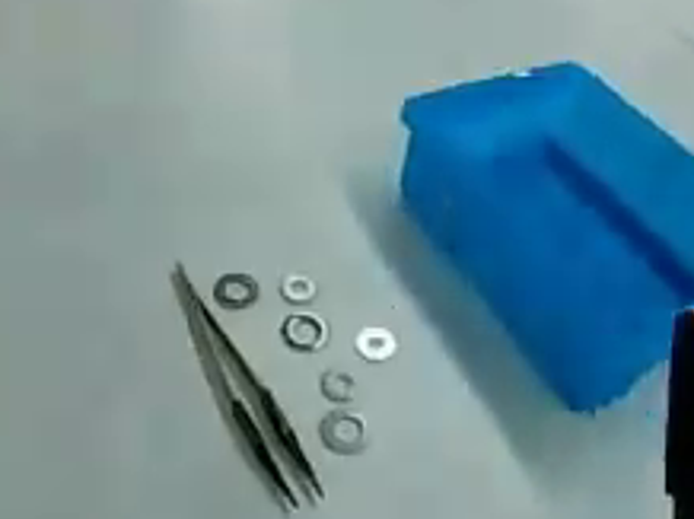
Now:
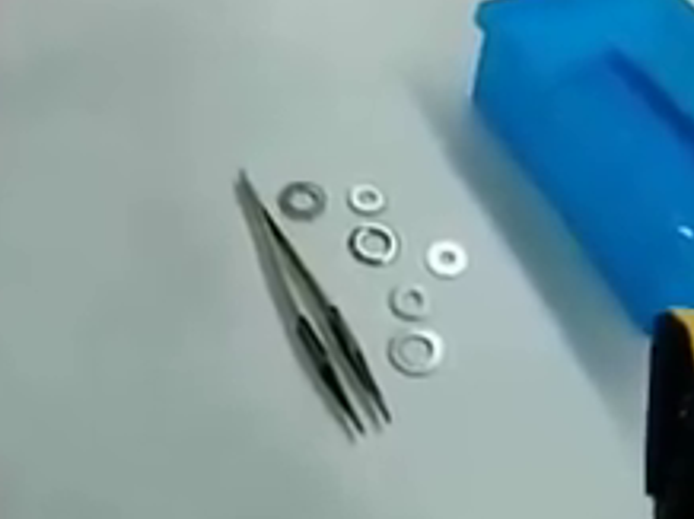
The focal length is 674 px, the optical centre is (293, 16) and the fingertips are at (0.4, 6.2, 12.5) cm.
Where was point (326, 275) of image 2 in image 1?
[259, 361]
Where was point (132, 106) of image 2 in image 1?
[74, 197]
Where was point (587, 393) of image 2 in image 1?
[512, 466]
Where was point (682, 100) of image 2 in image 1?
[609, 184]
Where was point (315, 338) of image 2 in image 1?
[250, 420]
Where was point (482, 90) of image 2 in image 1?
[409, 184]
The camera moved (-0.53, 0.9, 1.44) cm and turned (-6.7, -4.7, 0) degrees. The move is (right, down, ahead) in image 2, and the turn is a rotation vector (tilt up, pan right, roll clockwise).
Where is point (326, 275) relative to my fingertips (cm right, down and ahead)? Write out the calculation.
Same point in image 1: (259, 361)
Lens distortion: too large to triangulate
Estimated depth ≈ 23.8 cm
Right of the camera ≈ 1.2 cm
Down from the camera ≈ 9.6 cm
From the fingertips = (right, down, depth) − fingertips = (1.2, 9.6, 23.8) − (0.4, 6.2, 12.5) = (0.8, 3.4, 11.3) cm
Between the fingers? no
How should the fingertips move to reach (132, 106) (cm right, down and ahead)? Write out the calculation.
Same point in image 1: (74, 197)
Lens distortion: too large to triangulate
Estimated depth ≈ 30.9 cm
Right of the camera ≈ -7.6 cm
Down from the camera ≈ 4.2 cm
From the fingertips = (right, down, depth) − fingertips = (-7.6, 4.2, 30.9) − (0.4, 6.2, 12.5) = (-8.0, -2.0, 18.4) cm
Between the fingers? no
